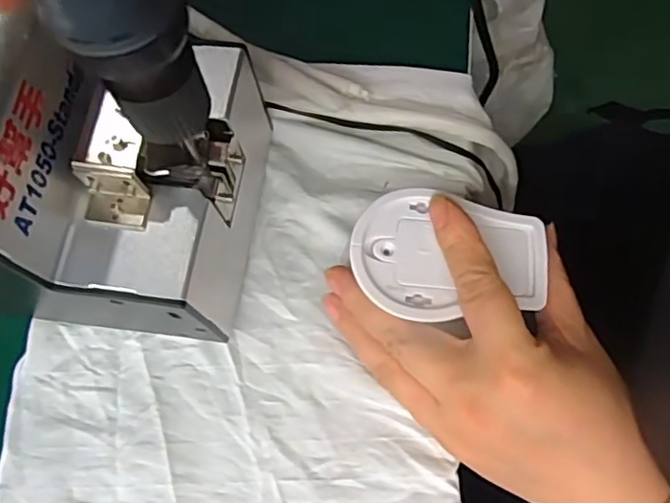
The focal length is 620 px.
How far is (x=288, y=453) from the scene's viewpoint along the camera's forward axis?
0.303 m

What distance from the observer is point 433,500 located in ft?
0.960

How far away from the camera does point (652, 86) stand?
1.081 meters

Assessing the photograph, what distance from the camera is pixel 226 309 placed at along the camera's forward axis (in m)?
0.331

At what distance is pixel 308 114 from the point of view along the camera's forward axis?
356 millimetres

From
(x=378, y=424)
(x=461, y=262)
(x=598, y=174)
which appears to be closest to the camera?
(x=461, y=262)

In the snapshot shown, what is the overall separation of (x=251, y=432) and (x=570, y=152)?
458 mm

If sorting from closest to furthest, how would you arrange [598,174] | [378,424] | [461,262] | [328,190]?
[461,262]
[378,424]
[328,190]
[598,174]

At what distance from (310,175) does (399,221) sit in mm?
80

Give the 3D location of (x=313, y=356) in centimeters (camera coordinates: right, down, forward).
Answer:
(-1.1, 5.3, 31.8)

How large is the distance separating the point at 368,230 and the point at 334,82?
0.117 m

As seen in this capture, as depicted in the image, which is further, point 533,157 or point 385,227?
point 533,157

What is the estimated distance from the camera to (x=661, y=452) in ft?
1.958

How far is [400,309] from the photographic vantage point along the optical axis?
271 mm

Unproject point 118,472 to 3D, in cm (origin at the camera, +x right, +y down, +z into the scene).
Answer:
(-10.5, 10.8, 30.7)

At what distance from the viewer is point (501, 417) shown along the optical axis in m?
0.248

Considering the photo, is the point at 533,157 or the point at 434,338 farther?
the point at 533,157

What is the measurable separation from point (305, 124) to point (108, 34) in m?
0.185

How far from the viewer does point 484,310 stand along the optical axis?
25.5 centimetres

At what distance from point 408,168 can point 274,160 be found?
0.249 feet

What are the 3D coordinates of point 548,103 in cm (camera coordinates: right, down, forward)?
(35.7, -24.7, 102.7)

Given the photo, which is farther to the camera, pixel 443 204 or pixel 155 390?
pixel 155 390

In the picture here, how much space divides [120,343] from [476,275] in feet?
0.619
